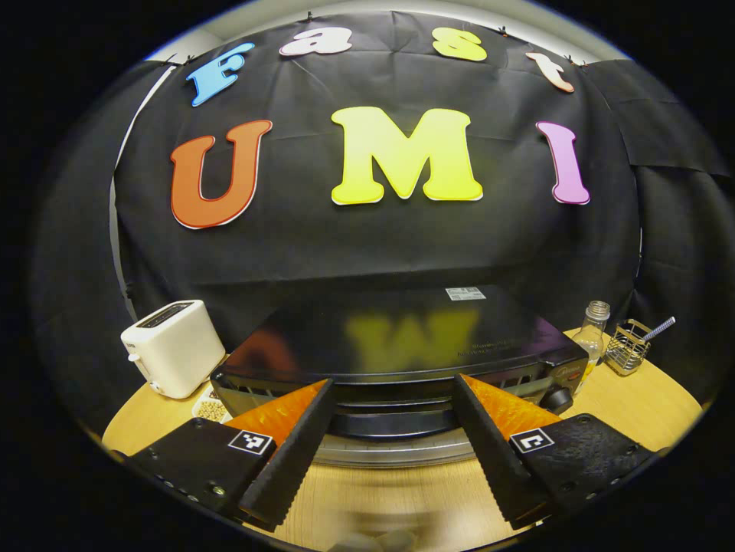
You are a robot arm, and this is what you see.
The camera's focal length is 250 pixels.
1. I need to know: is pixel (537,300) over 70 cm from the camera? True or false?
false
